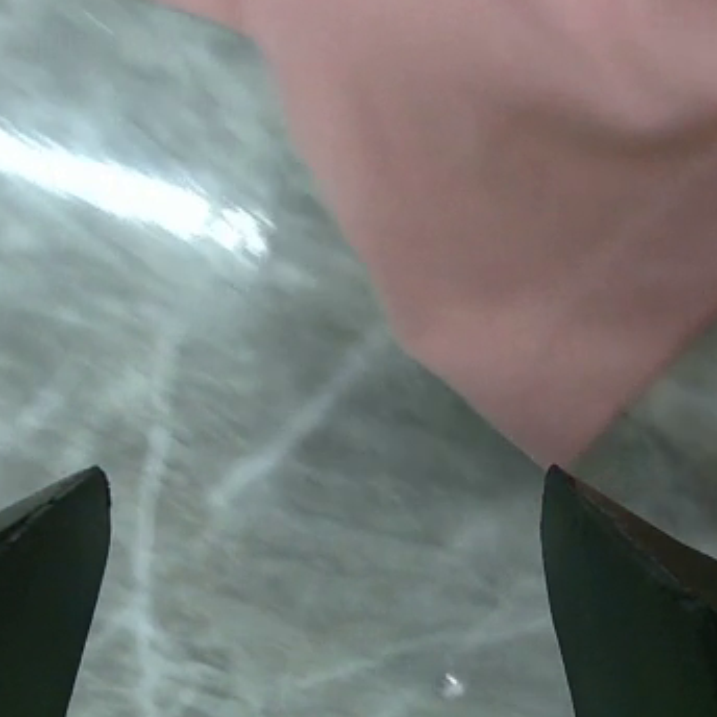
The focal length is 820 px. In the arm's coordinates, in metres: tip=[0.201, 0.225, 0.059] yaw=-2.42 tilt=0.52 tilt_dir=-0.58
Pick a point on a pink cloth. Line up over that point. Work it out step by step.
Pink cloth: pixel (576, 113)
Spot straight below the gripper: (361, 394)
Offset right in the picture: about 0.044 m
Offset up in the picture: about 0.064 m
Picture right, in the arm's axes = (cos(yaw), sin(yaw)) = (cos(-2.42), sin(-2.42)) = (-0.751, -0.661)
Picture up, in the arm's axes = (-sin(yaw), cos(yaw)) = (0.661, -0.751)
Move = offset right * picture right + offset up * picture up = 0.044 * (-0.751, -0.661) + 0.064 * (0.661, -0.751) = (0.009, -0.077) m
Target = tip + move = (0.201, 0.225) + (0.009, -0.077) = (0.210, 0.148) m
Length of the move = sqrt(0.009^2 + (-0.077)^2) = 0.078 m
Lined up before moving (within 0.02 m)? 0.078 >= 0.02, so no
